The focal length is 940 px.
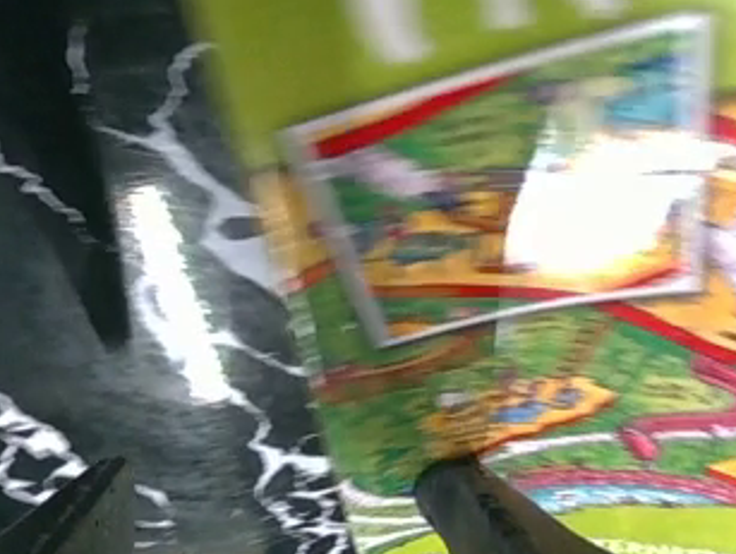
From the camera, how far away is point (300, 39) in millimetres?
107

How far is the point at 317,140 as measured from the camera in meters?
0.117

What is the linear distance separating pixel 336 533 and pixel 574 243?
0.107m

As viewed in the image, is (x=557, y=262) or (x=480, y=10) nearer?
(x=480, y=10)

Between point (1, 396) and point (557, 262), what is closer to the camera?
point (557, 262)

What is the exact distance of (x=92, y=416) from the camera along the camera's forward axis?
16.0 centimetres

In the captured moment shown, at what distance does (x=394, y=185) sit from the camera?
121mm

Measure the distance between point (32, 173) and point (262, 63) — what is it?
0.034m

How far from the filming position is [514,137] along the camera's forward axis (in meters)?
0.116

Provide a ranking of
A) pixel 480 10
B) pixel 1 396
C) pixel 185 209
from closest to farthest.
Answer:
pixel 480 10 < pixel 185 209 < pixel 1 396

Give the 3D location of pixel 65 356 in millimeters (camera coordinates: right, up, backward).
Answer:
(-48, -13, -147)

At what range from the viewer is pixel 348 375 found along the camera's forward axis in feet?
0.489

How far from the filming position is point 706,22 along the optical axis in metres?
0.104

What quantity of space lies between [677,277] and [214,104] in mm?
67

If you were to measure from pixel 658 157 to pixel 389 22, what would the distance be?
0.037 meters

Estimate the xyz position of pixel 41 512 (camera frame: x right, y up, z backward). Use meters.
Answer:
(-0.041, -0.029, -0.112)

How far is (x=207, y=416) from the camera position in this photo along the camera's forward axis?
0.542 feet

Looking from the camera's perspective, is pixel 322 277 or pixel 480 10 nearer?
pixel 480 10

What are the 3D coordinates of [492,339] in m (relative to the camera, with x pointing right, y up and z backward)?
(0.018, -0.010, -0.141)

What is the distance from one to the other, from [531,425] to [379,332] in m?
0.033

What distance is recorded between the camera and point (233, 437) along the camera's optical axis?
0.171 metres

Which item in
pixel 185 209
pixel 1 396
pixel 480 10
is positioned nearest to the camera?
pixel 480 10

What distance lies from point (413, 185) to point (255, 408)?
0.203ft
